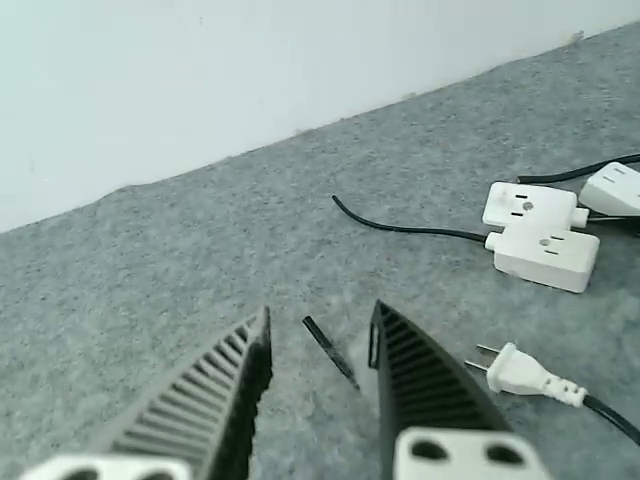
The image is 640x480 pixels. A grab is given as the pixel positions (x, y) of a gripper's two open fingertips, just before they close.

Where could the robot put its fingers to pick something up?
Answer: [[285, 373], [361, 319]]

